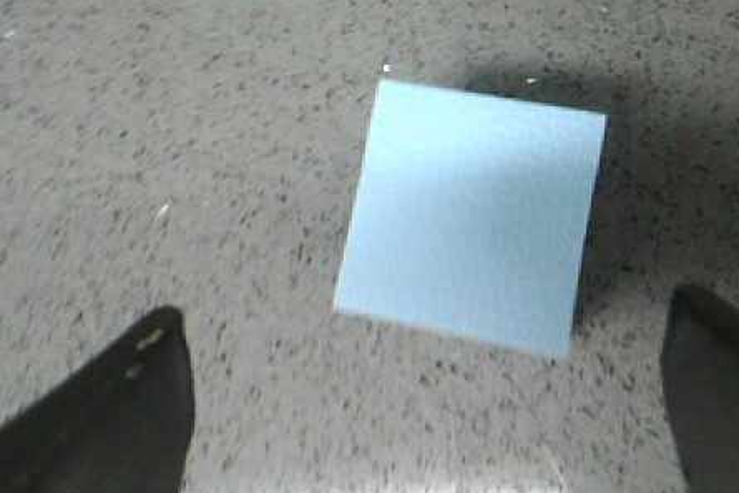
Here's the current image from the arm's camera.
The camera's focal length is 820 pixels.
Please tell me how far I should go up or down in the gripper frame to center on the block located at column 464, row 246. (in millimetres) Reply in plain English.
The TCP, moving up or down in the gripper's own frame to center on the block located at column 464, row 246, needs to go 27 mm down.
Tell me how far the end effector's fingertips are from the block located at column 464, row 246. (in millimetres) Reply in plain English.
The distance separating the block located at column 464, row 246 from the fingertips is 89 mm.
